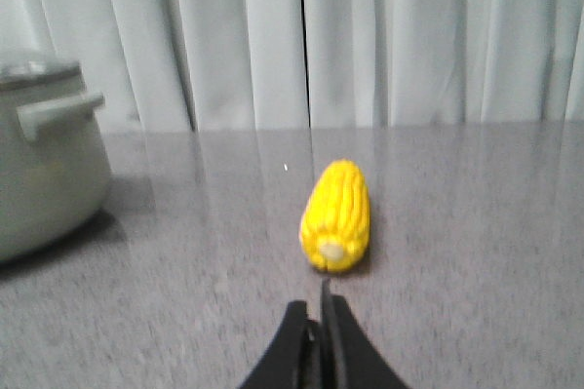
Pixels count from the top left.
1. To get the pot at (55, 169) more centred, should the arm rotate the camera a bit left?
yes
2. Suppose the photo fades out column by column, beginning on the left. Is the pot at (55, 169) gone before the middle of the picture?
yes
